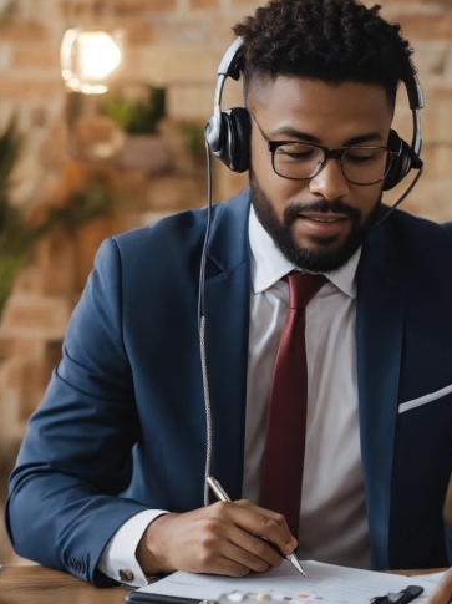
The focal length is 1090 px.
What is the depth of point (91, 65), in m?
2.97
